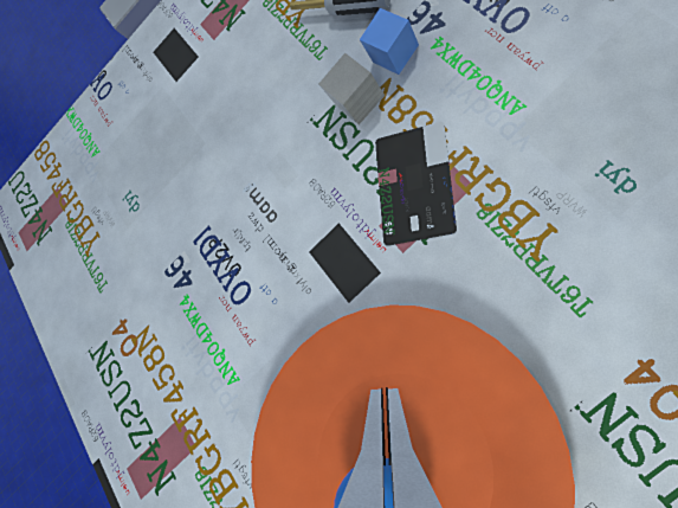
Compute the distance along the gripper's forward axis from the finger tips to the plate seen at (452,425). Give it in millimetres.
90 millimetres
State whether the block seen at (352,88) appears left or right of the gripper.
left
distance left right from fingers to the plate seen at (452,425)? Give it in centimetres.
4.6 centimetres to the right
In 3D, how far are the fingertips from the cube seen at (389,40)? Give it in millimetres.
273 millimetres
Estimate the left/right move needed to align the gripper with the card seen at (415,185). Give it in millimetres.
27 millimetres to the right
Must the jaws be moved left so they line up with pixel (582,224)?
nope
